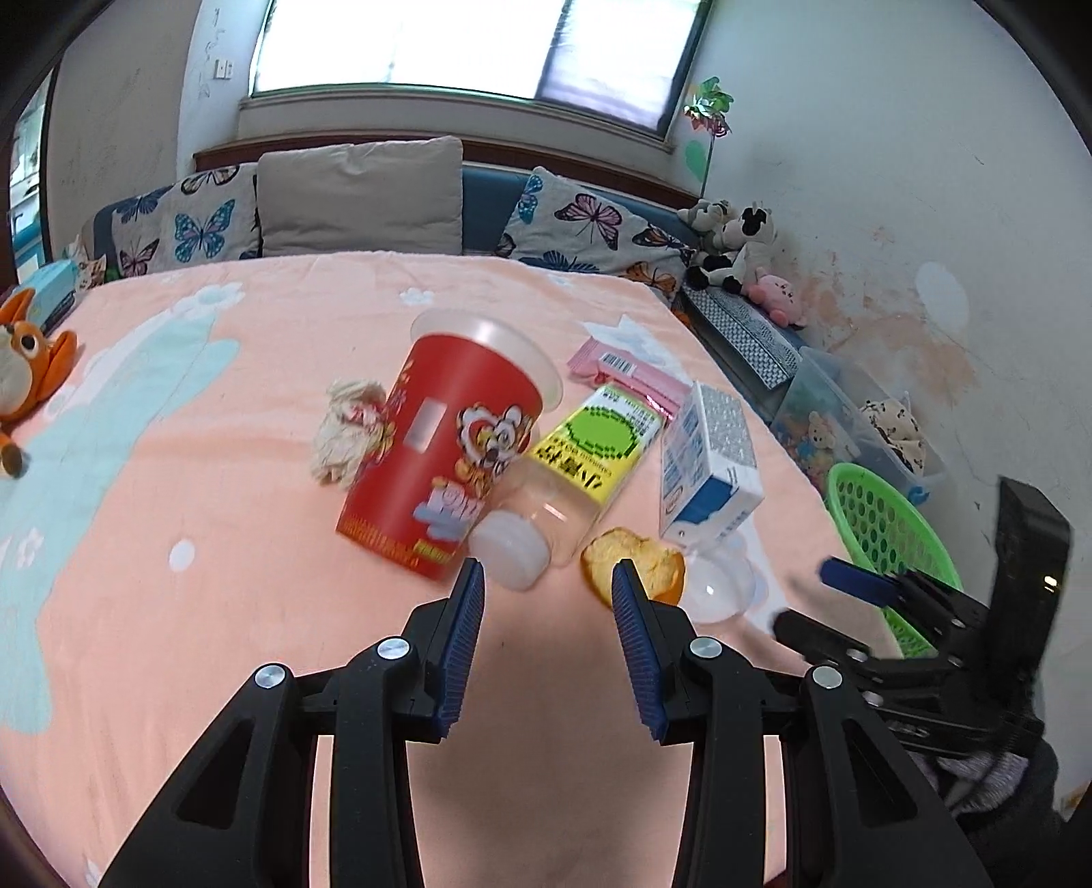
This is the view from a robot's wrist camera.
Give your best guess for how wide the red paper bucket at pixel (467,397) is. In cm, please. 6.2 centimeters
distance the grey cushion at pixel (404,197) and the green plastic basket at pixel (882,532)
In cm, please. 124.5 centimeters
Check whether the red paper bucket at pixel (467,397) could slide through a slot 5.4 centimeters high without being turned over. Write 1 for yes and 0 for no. 0
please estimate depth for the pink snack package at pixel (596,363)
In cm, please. 34.9 centimeters
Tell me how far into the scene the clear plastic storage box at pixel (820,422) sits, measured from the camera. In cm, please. 81.4 centimeters
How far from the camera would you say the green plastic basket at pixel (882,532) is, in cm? 43.7 centimeters
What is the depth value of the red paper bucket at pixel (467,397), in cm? 18.0 centimeters
